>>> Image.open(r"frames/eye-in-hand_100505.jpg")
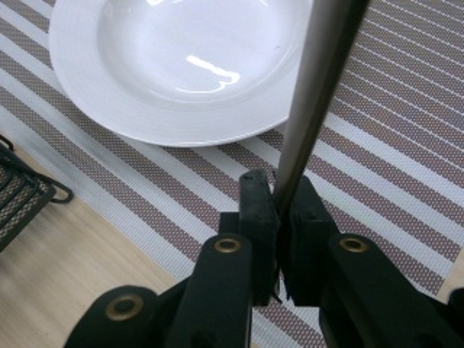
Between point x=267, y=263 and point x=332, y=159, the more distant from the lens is point x=332, y=159.
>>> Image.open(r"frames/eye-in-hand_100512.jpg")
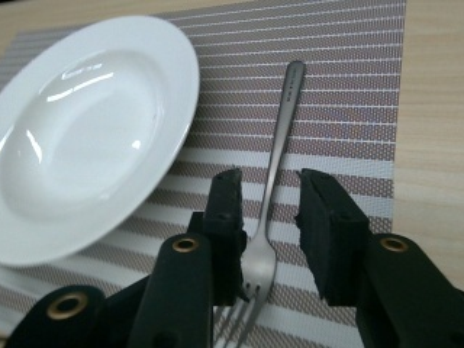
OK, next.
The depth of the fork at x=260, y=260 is 177 mm.
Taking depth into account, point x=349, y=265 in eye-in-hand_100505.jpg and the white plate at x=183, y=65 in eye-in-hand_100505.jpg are 208 mm apart.
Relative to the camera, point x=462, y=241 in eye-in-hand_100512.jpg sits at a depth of 148 mm.
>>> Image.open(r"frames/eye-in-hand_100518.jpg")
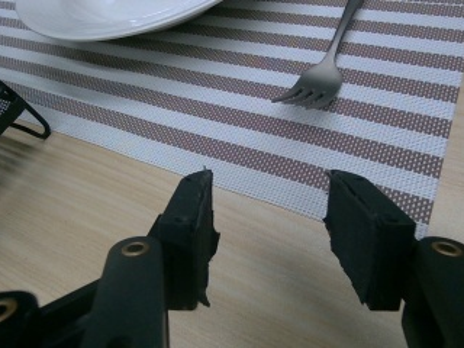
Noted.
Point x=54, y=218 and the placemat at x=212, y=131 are 96 mm apart.
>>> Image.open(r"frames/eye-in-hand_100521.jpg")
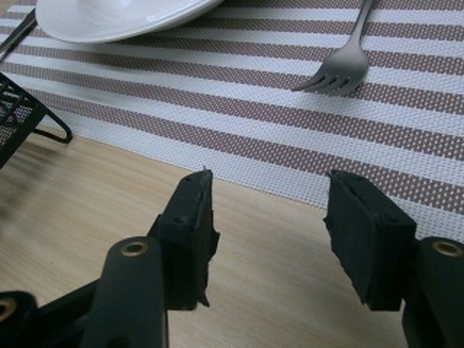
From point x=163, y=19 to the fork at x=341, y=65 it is 99 mm.
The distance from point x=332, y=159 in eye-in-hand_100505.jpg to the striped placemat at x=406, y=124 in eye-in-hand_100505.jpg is 59 mm.
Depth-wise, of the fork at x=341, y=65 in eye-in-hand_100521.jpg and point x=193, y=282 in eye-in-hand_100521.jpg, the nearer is point x=193, y=282 in eye-in-hand_100521.jpg.
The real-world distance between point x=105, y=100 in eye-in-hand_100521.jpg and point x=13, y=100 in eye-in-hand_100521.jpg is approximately 53 mm.
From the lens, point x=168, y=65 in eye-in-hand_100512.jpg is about 232 mm away.
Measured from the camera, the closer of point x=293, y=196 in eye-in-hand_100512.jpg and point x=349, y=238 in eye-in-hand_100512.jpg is point x=349, y=238 in eye-in-hand_100512.jpg.
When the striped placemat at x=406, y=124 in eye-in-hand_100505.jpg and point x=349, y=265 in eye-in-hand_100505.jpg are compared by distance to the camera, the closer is point x=349, y=265 in eye-in-hand_100505.jpg.
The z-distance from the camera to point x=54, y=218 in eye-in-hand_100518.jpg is 169 mm.
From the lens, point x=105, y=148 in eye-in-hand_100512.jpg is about 253 mm away.
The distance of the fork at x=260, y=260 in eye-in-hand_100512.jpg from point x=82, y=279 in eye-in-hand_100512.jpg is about 126 mm.
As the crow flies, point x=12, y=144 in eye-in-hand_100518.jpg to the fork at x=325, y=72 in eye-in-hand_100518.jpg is 201 mm.
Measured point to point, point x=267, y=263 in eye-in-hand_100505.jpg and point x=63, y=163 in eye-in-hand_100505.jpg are 198 mm apart.
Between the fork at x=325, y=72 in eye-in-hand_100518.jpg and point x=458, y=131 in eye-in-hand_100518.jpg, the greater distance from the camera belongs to the fork at x=325, y=72 in eye-in-hand_100518.jpg.
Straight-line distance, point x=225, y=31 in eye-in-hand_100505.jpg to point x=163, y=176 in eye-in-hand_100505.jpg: 122 mm.
